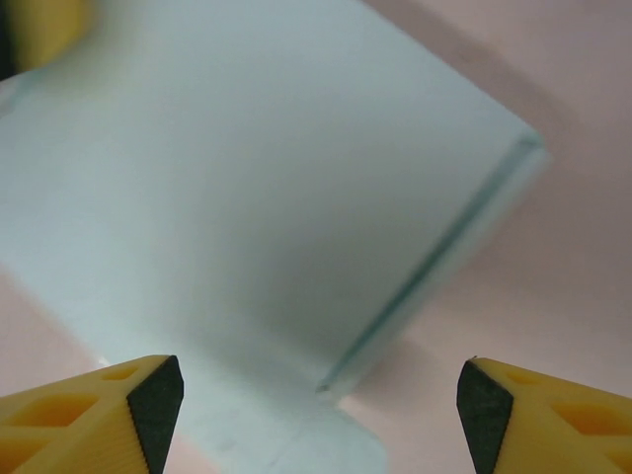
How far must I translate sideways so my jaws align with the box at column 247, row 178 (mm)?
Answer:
30 mm left
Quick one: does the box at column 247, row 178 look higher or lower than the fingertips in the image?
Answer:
higher
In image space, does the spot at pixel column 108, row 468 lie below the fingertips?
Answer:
yes
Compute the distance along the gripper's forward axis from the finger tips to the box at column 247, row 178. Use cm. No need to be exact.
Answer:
9 cm
